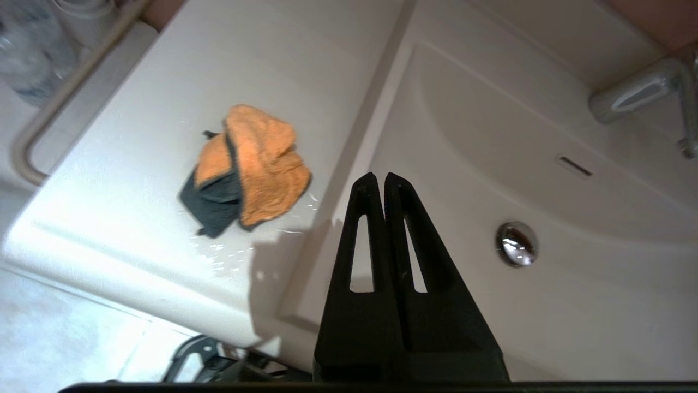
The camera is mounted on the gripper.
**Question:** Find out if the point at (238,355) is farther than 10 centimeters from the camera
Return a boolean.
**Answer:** True

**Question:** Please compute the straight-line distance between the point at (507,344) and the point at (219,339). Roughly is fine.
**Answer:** Around 35 centimeters.

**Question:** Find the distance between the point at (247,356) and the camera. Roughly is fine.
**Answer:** Around 31 centimeters.

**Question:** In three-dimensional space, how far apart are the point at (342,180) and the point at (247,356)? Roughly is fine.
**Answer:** Around 18 centimeters.

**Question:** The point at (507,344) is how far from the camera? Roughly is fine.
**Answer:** Around 44 centimeters.

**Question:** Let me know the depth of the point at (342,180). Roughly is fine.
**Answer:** Around 34 centimeters.

